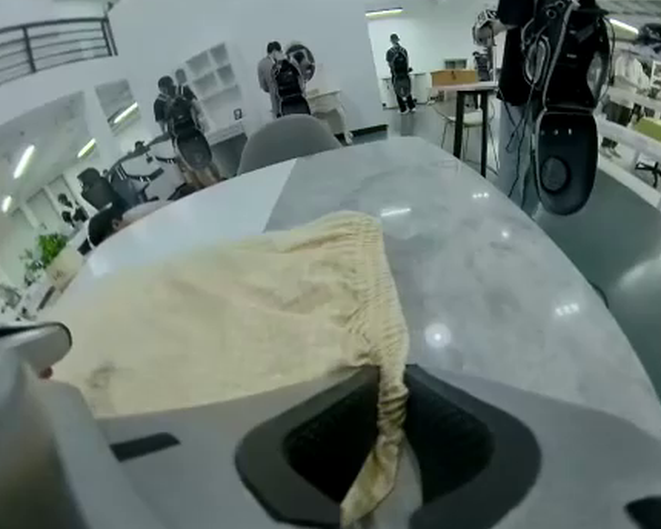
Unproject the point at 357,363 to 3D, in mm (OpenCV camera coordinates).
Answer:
(11, 46, 103)

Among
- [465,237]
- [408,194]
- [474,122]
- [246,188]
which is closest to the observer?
[465,237]

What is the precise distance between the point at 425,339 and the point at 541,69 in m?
0.992

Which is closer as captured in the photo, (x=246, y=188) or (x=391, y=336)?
(x=391, y=336)

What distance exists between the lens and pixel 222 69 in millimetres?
2788

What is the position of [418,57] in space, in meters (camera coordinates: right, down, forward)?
(1.750, -4.776, 3.916)

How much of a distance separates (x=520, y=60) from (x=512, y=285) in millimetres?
1024

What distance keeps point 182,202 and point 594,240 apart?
1926mm

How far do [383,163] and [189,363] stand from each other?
1.072 feet

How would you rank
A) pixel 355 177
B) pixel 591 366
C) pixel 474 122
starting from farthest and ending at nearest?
1. pixel 474 122
2. pixel 355 177
3. pixel 591 366

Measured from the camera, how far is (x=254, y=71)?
2.838 m

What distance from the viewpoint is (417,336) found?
0.420 feet

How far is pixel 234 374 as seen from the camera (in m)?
0.128

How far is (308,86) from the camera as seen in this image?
2994 millimetres

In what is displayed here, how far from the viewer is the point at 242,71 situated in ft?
9.277

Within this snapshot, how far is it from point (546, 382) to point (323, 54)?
13.249 ft

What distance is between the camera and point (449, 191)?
0.224 meters

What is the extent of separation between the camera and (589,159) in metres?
0.484

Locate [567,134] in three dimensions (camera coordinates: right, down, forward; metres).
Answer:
(0.865, -0.500, 0.503)

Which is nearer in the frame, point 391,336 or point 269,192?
point 391,336

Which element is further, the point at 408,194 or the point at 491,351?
the point at 408,194

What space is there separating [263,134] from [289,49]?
10.830 feet

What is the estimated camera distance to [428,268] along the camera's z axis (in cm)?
16.2
